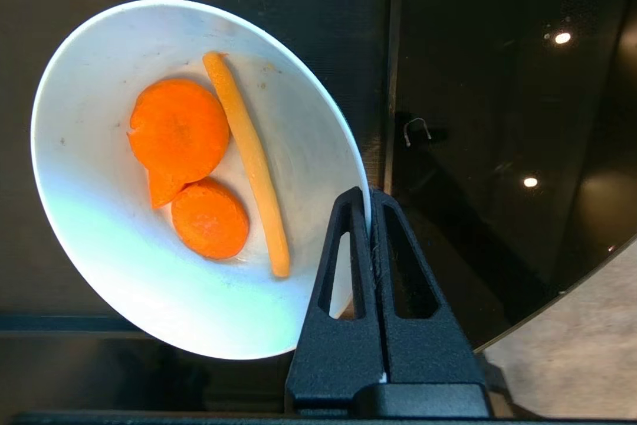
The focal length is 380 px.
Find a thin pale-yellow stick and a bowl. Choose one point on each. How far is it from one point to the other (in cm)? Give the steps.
Thin pale-yellow stick: pixel (237, 117), depth ≈ 15.4 cm
Bowl: pixel (214, 307), depth ≈ 16.7 cm
Gap in the image plane ≈ 8.2 cm
Depth gap = 16.7 − 15.4 = 1.3 cm
Total distance = √(gap in the image plane² + depth gap²) = √(8.2² + 1.3²) = 8.3 cm
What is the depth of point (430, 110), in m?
0.19
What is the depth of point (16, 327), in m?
0.24
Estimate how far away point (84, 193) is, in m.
0.15
